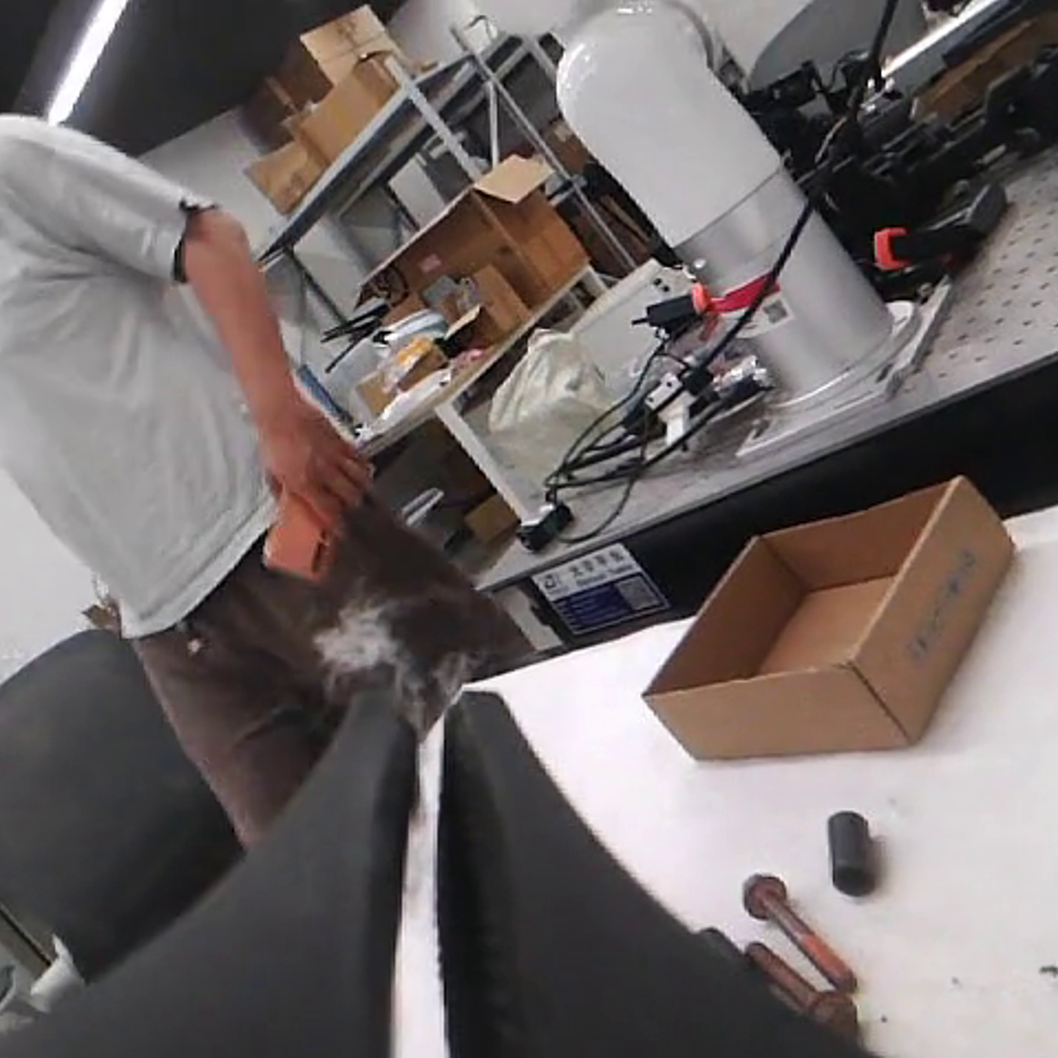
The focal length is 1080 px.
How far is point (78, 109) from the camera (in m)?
4.280
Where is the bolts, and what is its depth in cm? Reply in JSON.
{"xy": [796, 928], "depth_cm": 45.5}
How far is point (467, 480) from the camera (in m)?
4.482
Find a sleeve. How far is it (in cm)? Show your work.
Pixel: (849, 853)
Opposite edges: (847, 810), (858, 898)
Size in the image = √((858 − 847)² + (898 − 810)²) = 89 px
Real size ≈ 3.8 cm
Distance = focal length × real size / size in the image = 1080 × 3.8 / 89 = 46.1 cm
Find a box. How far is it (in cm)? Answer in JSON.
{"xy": [840, 626], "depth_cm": 63.8}
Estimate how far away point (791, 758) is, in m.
0.564
